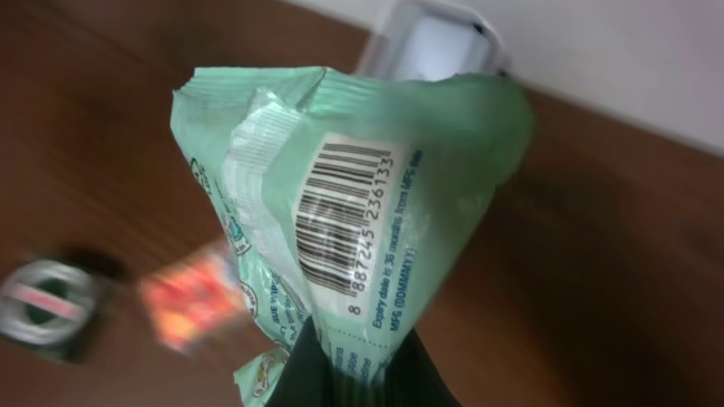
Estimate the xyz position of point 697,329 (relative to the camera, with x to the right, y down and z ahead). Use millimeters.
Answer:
(252, 95, 326)

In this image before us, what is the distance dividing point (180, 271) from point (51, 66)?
0.28m

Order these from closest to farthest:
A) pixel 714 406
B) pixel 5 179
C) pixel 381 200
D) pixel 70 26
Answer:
pixel 381 200
pixel 714 406
pixel 5 179
pixel 70 26

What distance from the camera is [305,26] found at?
0.44m

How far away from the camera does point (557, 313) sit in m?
0.33

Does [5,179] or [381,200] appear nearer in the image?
[381,200]

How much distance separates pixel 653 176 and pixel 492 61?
0.19m

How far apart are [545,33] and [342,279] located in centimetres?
36.7

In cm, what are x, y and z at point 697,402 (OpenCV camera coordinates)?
(23.4, 13.9, 30.5)

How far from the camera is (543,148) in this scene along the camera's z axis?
38.8cm

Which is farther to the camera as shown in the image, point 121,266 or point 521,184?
point 521,184

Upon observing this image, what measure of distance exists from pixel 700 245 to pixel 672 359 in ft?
0.33

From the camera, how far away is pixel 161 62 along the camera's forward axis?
1.368 ft

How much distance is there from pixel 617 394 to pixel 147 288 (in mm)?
353

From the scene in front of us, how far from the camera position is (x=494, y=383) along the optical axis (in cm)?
30.5

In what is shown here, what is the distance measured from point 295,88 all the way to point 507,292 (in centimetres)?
28.8

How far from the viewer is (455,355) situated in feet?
1.02

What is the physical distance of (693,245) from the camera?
35.3cm

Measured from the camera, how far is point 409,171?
7.1 cm

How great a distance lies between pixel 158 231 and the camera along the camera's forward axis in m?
0.34

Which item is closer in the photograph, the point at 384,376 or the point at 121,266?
the point at 384,376

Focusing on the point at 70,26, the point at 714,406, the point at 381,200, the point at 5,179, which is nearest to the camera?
the point at 381,200

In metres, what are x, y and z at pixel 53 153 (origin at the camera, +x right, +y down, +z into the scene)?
(-0.283, -0.046, 0.370)
